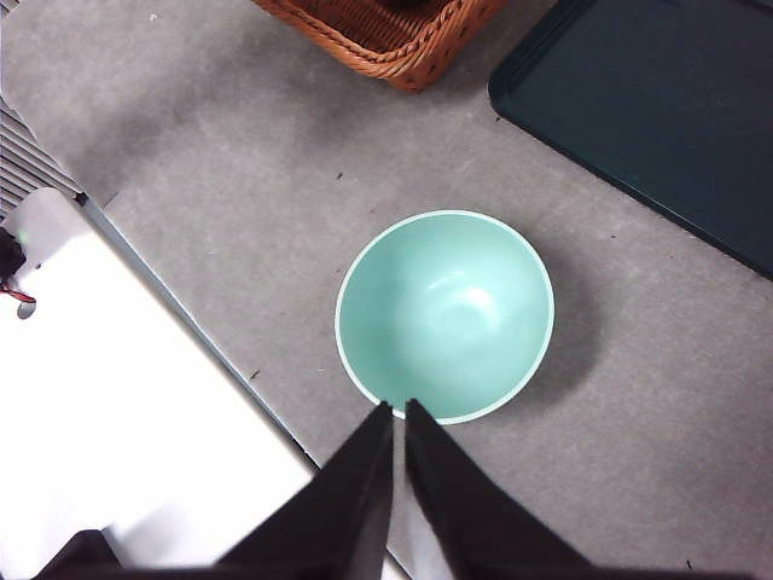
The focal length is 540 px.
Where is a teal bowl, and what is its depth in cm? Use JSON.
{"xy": [443, 308], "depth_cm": 34.2}
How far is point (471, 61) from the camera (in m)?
0.408
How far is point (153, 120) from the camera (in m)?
0.484
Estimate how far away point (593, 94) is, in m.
0.368
